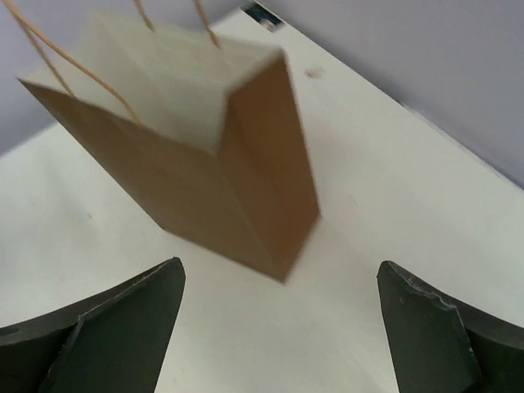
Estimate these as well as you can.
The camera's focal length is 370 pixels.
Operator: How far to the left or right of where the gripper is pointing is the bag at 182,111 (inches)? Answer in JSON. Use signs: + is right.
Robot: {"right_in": -3}
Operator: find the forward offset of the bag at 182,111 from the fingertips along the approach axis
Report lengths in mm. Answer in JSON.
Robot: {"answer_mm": 140}
